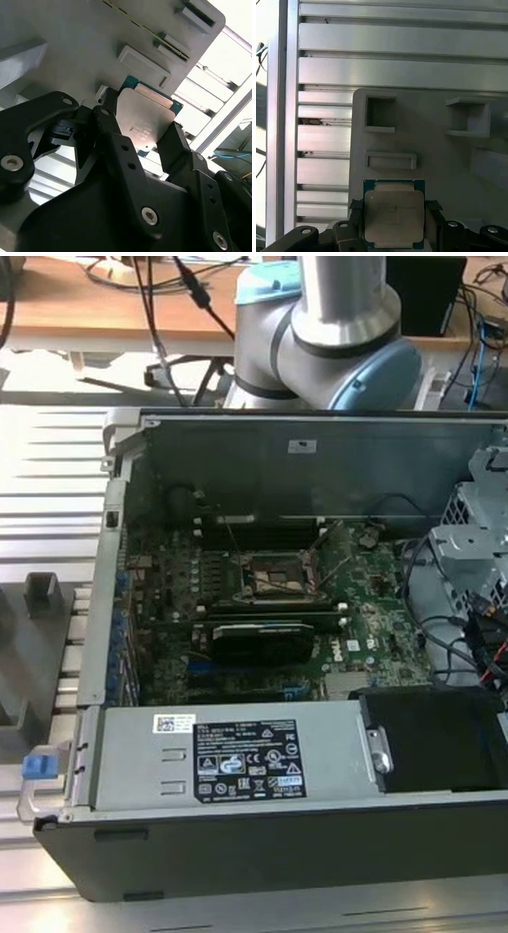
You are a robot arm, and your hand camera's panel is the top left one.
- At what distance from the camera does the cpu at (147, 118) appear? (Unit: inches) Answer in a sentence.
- Along the camera's viewing axis, the cpu at (147, 118) is 5.6 inches out.
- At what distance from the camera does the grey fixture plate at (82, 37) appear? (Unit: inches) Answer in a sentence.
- Along the camera's viewing axis, the grey fixture plate at (82, 37) is 8.2 inches out.
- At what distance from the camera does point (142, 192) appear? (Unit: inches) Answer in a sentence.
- Along the camera's viewing axis, point (142, 192) is 2.7 inches out.
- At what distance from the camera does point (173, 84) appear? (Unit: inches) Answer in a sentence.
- Along the camera's viewing axis, point (173, 84) is 9.1 inches out.
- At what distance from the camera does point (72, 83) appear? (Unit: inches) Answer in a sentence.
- Along the camera's viewing axis, point (72, 83) is 9.1 inches out.
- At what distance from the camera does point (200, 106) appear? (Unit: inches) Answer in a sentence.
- Along the camera's viewing axis, point (200, 106) is 9.9 inches out.
